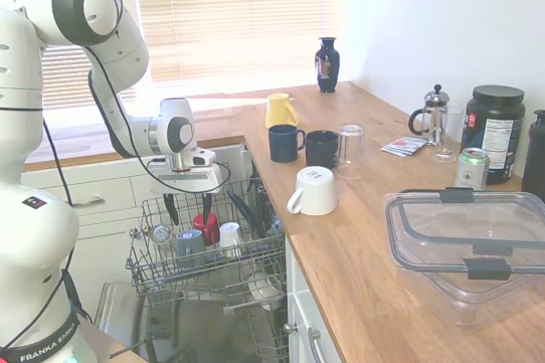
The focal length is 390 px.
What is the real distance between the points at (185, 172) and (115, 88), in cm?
33.0
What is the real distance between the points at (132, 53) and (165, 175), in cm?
41.2
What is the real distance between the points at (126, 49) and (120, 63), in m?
0.03
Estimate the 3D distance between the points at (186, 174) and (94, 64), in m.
0.40
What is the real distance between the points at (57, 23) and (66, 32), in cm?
1.6
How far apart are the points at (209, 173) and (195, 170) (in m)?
0.04
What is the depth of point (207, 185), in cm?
104.2
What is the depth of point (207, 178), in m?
1.04
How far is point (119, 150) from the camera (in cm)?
93.3
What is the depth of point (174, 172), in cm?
105.3
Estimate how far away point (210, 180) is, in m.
1.04
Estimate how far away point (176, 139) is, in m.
0.91
